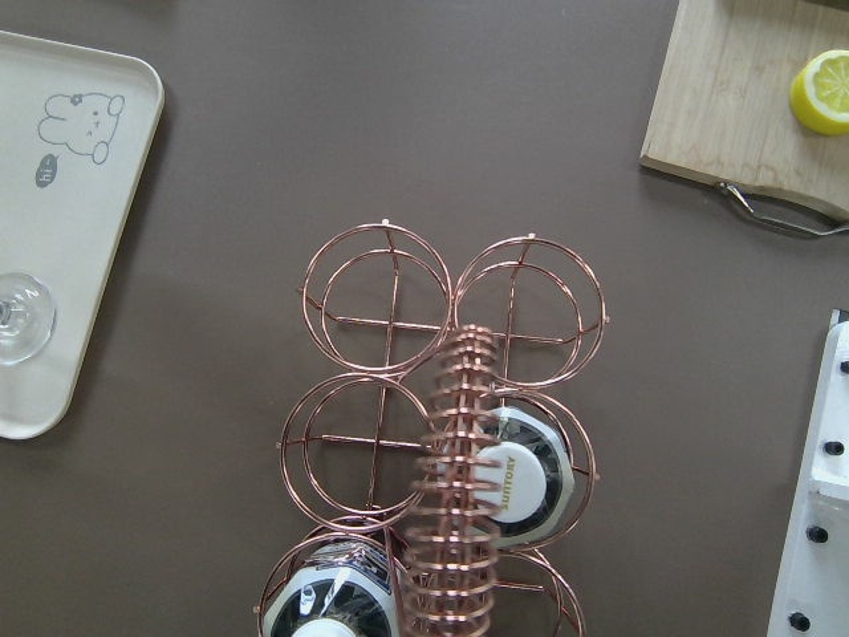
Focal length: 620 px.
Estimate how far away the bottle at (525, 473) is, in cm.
31.7
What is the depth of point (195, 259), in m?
0.476
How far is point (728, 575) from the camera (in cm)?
43.5
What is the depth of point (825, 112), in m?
0.448
